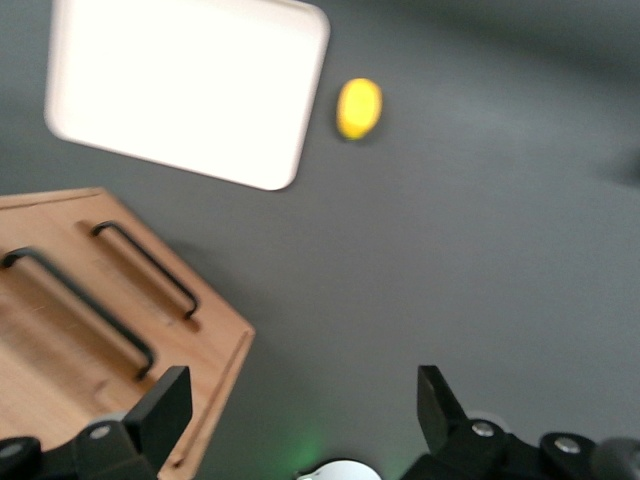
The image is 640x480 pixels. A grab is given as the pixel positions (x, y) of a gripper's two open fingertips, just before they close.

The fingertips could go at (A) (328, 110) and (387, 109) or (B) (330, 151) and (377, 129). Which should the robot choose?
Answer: A

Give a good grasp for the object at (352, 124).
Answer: [[333, 111], [382, 110]]

